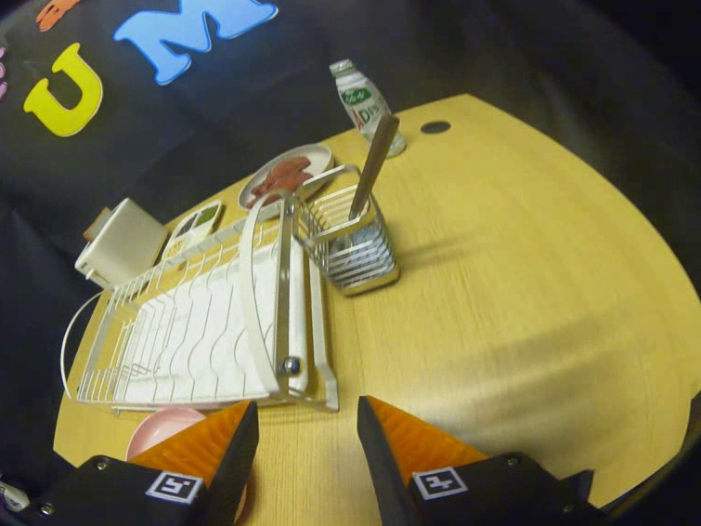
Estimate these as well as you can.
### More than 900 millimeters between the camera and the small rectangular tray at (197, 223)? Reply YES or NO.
NO.

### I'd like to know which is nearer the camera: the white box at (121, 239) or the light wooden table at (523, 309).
Looks like the light wooden table.

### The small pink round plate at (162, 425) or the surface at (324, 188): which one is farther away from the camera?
The surface at (324, 188) is the more distant one.

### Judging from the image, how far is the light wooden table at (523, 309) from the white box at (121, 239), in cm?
Roughly 71.1 centimeters.

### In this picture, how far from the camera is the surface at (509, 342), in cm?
Close to 19.6 centimeters.

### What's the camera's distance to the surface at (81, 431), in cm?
About 30.8 centimeters from the camera.

